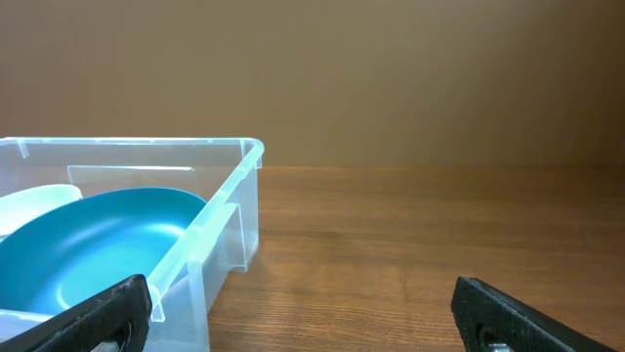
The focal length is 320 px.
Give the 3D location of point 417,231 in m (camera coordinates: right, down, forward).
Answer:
(0.146, 0.076, 0.429)

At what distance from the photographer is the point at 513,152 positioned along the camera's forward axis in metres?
0.592

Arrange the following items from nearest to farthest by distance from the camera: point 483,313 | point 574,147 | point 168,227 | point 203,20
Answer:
1. point 483,313
2. point 168,227
3. point 203,20
4. point 574,147

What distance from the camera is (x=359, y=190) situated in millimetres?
538

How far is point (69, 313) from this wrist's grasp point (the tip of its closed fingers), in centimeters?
5.8

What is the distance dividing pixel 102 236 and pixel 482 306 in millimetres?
412

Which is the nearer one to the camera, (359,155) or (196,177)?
(196,177)

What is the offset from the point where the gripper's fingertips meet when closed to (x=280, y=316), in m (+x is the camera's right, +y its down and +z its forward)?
(-0.028, 0.105, 0.218)

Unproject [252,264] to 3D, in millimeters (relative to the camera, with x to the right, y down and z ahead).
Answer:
(-69, 108, 384)

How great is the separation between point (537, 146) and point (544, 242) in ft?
0.872

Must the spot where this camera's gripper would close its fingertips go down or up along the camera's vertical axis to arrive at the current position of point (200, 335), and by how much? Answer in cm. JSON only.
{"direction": "down", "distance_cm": 9.8}

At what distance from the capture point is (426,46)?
1.719 feet

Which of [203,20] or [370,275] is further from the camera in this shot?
[203,20]

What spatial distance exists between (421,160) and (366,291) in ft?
1.163

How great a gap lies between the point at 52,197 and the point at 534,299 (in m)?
0.606

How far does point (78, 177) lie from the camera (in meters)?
0.439

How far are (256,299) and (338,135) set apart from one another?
36.2 cm

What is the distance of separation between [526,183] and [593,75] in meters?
0.206

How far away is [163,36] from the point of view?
55.2cm

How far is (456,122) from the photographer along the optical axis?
1.892 feet

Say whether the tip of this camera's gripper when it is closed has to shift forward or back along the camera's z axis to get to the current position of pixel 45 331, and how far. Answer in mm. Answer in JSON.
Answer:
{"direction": "back", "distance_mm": 35}

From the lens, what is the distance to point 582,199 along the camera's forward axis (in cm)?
48.2

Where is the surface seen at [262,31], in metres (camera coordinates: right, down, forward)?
(-0.080, -0.242, 0.534)

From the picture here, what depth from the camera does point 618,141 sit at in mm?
566

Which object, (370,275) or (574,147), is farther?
(574,147)

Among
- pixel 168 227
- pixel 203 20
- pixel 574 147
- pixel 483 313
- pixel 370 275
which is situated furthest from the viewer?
pixel 574 147

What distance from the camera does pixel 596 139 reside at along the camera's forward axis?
568 millimetres
